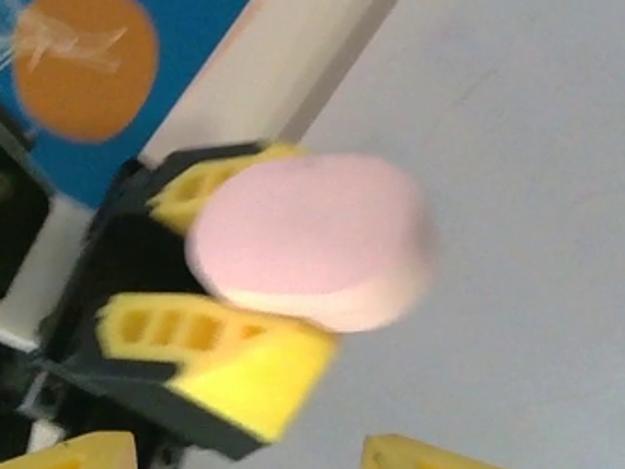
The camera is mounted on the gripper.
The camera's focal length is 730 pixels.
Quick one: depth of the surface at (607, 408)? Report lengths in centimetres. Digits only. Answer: 47.3
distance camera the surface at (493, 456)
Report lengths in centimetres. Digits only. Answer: 50.1
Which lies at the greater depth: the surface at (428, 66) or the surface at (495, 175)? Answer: surface at (428, 66)
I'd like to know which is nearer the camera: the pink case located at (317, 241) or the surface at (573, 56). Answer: pink case located at (317, 241)
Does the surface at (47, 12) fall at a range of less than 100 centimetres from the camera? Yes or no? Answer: Yes
